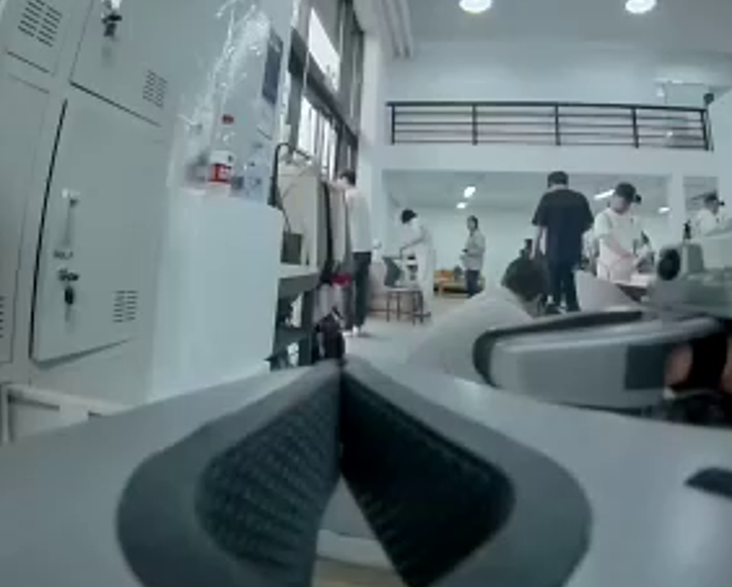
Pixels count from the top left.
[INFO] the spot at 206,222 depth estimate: 85.5 centimeters.
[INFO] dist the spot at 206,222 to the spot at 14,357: 49.2 centimeters.
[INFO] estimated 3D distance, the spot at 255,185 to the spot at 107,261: 58.2 centimeters.
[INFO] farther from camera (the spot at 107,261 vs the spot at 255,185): The spot at 255,185.
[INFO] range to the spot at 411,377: 11.1 centimeters.
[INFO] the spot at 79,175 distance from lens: 53.8 centimeters.
